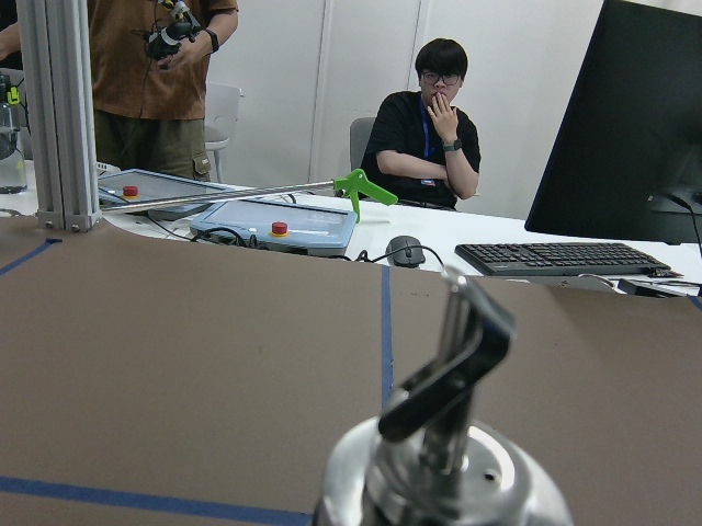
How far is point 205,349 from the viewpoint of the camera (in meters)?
0.435

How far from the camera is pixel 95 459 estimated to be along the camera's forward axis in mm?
310

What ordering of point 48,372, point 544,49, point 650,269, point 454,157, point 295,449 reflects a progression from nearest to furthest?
point 295,449 < point 48,372 < point 650,269 < point 454,157 < point 544,49

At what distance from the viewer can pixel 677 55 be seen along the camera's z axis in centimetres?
66.2

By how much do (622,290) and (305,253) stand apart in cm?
55.6

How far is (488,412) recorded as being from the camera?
15.68 inches

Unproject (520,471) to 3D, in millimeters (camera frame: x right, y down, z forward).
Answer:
(43, 54, 130)

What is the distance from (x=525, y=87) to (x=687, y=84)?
5.983 ft

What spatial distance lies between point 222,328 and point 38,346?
0.478 ft

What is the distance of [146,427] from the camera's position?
0.340 meters

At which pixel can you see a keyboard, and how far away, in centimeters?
(559, 258), 102.7 centimeters

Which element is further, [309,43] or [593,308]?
[309,43]

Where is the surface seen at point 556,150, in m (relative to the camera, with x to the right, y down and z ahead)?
(0.281, -0.152, 0.697)

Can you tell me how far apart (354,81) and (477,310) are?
2.431 m

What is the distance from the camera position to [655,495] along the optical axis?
0.336m

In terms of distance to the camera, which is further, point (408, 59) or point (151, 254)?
point (408, 59)

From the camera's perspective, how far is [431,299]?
57.9cm

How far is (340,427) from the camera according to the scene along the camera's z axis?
0.362 meters
